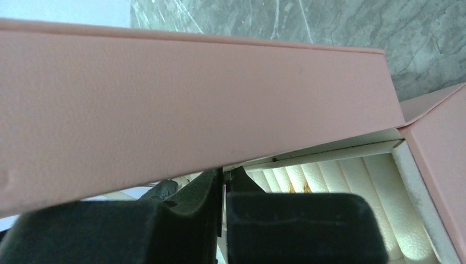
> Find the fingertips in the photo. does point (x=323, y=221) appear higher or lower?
Lower.
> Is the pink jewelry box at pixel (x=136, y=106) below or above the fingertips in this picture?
Above.
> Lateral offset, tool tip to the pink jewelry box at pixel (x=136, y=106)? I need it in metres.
0.013 metres left.
